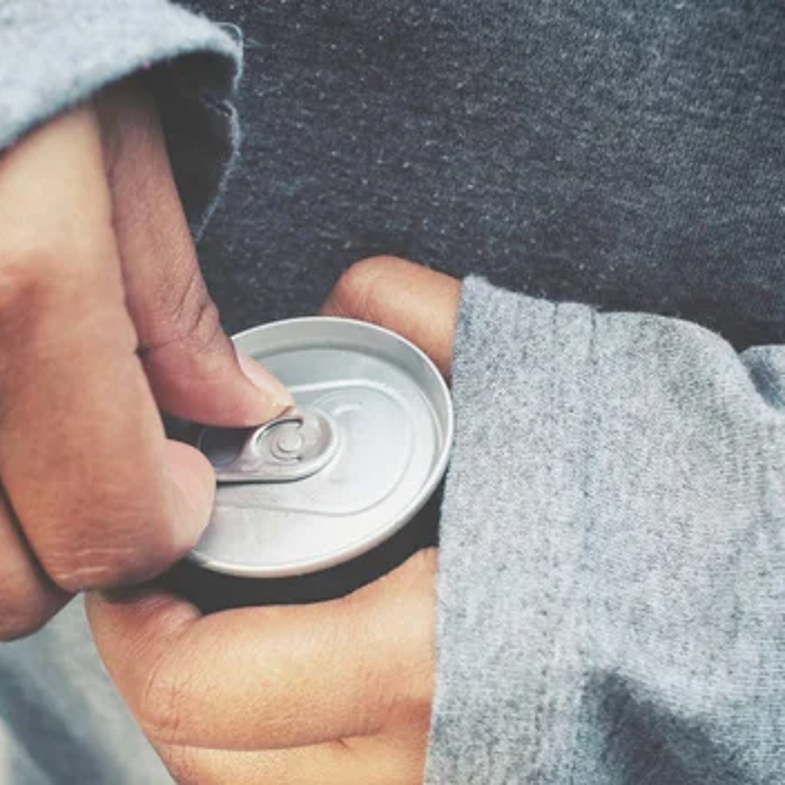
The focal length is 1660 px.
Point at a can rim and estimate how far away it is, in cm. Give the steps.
Location: (409, 507)
Opposite edges: (299, 574), (411, 342)
Size in the image = √((411 − 299)² + (574 − 342)²) = 258 px
True size ≈ 4.8 cm
Distance from the camera = focal length × true size / size in the image = 1660 × 4.8 / 258 = 30.9 cm
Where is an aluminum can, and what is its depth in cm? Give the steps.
Location: (322, 469)
Opposite edges: (228, 607), (404, 340)
Size in the image = √((404 − 228)² + (607 − 340)²) = 320 px
True size ≈ 6.0 cm
Distance from the camera = focal length × true size / size in the image = 1660 × 6.0 / 320 = 31.1 cm
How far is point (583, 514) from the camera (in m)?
0.282
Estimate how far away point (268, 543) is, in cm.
30.1
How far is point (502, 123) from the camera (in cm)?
31.8
